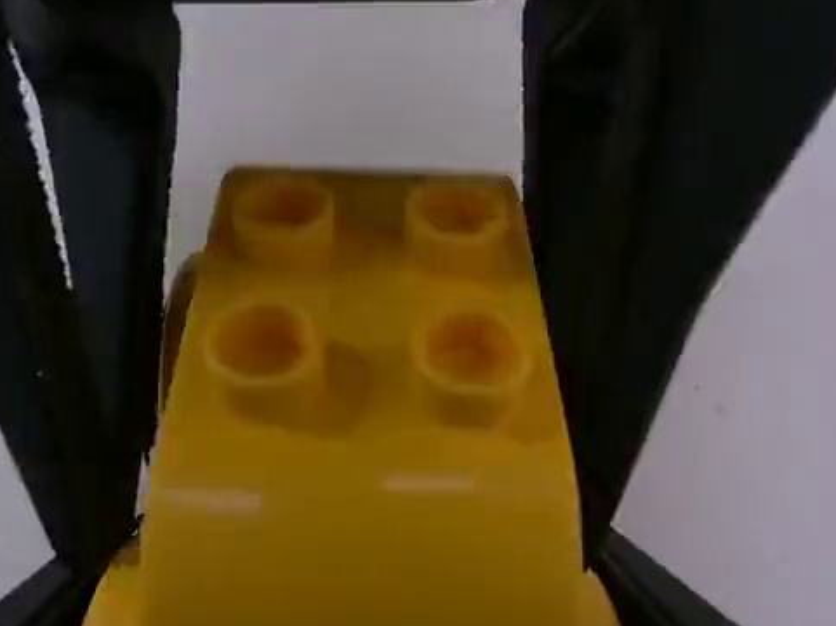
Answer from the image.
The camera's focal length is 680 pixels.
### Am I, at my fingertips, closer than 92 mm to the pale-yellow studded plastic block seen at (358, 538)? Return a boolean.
true

